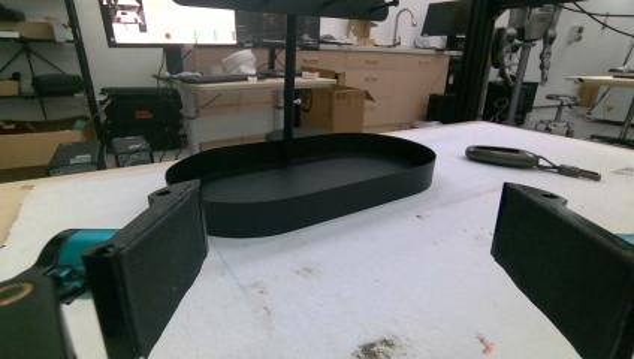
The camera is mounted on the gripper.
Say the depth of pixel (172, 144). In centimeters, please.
262.1 cm

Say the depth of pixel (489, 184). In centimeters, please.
37.4 cm

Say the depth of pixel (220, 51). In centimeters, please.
182.9 cm

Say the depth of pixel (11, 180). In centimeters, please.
188.0 cm

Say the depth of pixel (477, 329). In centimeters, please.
17.2 cm

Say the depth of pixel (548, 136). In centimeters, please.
61.3 cm

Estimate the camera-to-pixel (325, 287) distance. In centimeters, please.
20.1 cm

